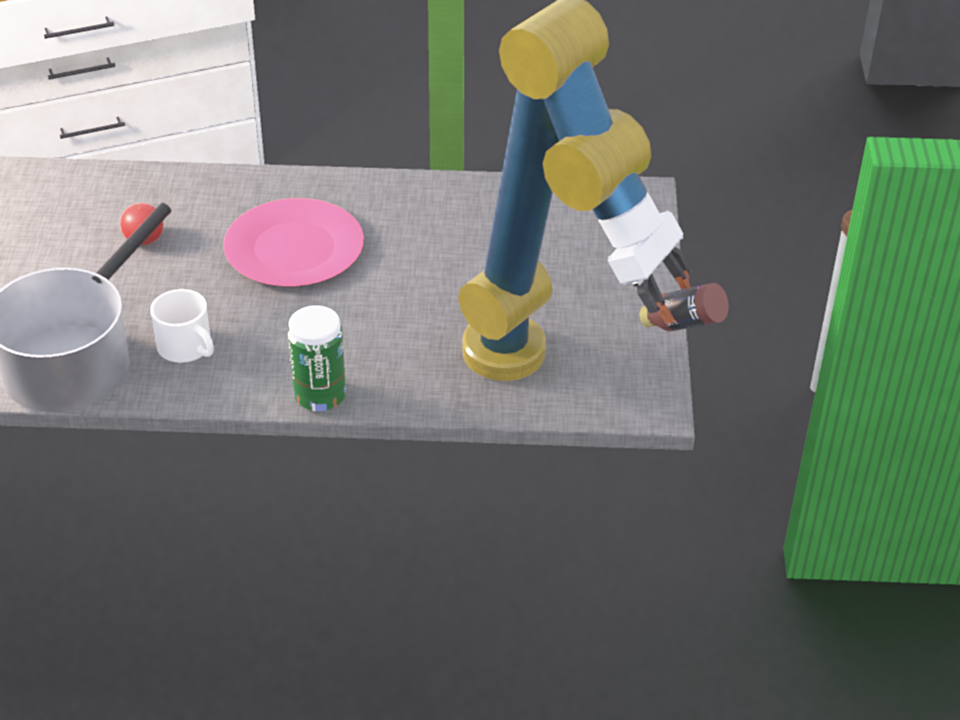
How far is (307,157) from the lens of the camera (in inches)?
164.09

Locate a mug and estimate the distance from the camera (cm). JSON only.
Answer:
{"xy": [181, 326], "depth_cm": 252.2}

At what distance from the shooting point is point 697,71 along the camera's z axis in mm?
4468

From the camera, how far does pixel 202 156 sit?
4020mm

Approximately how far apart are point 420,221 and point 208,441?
2.834 ft

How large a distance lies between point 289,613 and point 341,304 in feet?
2.393

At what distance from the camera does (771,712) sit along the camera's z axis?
2968 millimetres

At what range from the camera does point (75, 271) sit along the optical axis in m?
2.553

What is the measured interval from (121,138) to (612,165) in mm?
2051

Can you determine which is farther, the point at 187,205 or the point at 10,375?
the point at 187,205

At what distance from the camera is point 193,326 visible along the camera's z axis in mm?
2533

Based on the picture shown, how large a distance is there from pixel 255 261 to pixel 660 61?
2061mm

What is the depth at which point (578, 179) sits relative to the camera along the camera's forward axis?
2150 mm

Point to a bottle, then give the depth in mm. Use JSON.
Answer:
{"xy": [690, 308], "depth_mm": 2219}

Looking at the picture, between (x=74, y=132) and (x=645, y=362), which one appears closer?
(x=645, y=362)

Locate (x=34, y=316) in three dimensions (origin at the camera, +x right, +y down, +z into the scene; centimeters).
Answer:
(-69.0, -6.7, 259.1)

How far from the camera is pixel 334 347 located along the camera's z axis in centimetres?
241.8

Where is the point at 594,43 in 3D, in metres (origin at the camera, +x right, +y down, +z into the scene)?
(0.147, -0.406, 2.144)

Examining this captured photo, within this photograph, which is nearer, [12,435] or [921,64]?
[12,435]
